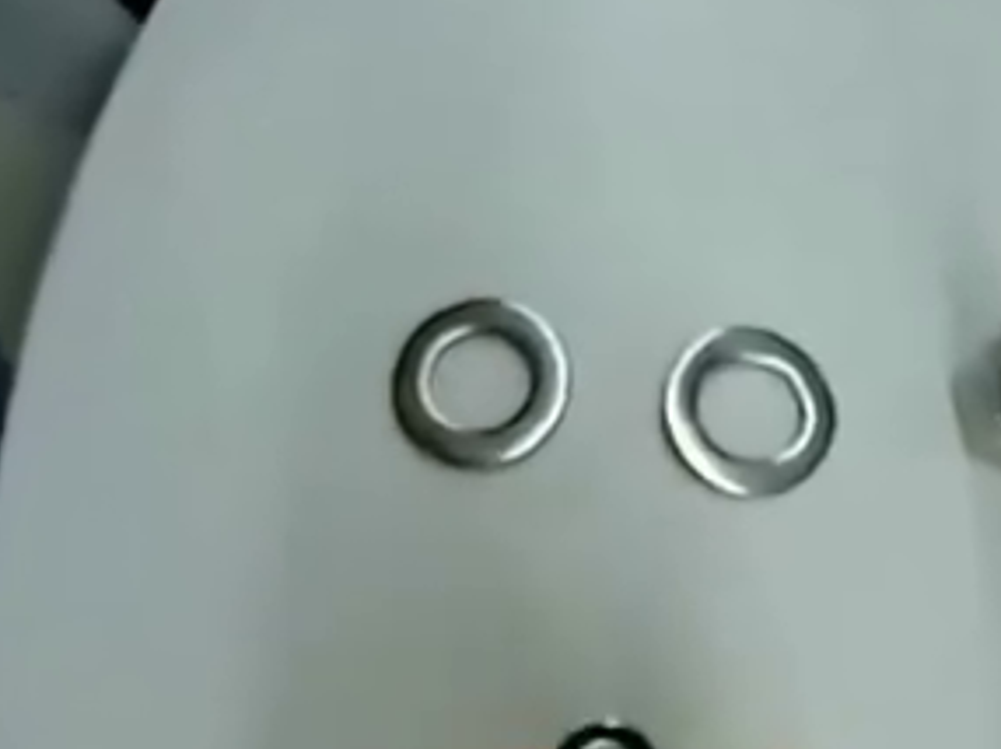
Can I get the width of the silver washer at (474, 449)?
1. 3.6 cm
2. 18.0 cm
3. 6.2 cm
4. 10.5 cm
1
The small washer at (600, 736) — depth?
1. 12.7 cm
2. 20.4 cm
1
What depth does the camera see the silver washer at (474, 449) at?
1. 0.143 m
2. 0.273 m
1
